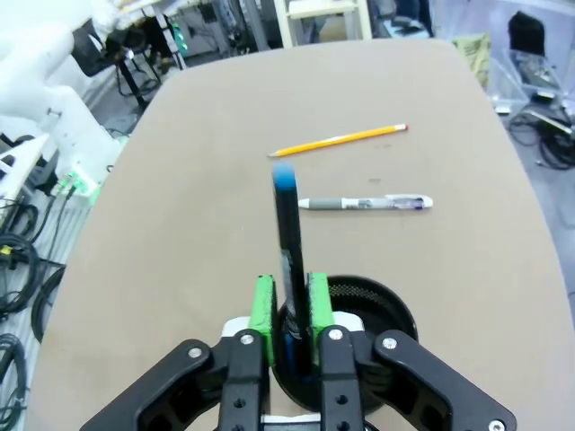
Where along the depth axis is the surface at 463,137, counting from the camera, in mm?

362

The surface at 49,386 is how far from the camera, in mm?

278

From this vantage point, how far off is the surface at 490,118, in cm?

37.2

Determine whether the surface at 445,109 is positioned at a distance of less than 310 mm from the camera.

no

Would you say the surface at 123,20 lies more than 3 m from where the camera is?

no

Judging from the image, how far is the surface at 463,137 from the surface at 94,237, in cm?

51.0

